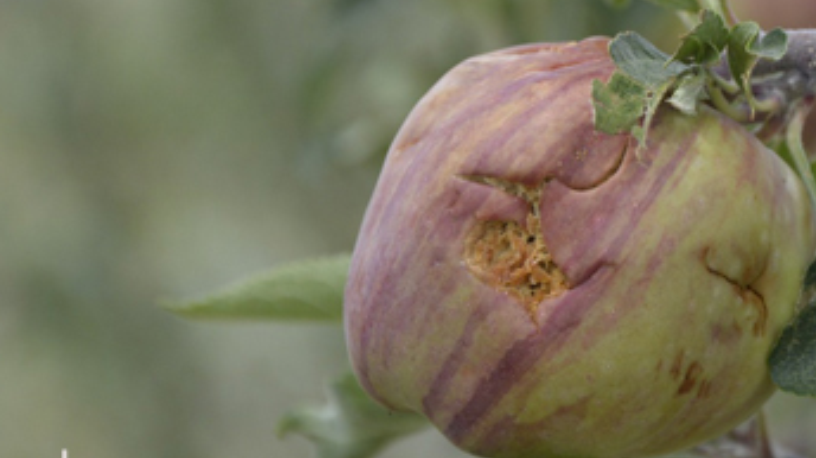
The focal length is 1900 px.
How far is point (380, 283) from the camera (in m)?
0.268
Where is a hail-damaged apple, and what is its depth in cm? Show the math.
Location: (572, 266)
Edge pixels: (359, 247), (800, 285)
Size in the image = sqrt((800 - 359)^2 + (285 - 247)^2) = 443 px
Actual size: about 6.1 cm
Depth = focal length * actual size / size in the image = 1900 * 6.1 / 443 = 26.2 cm
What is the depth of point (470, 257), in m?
0.262
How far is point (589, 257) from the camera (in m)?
0.259
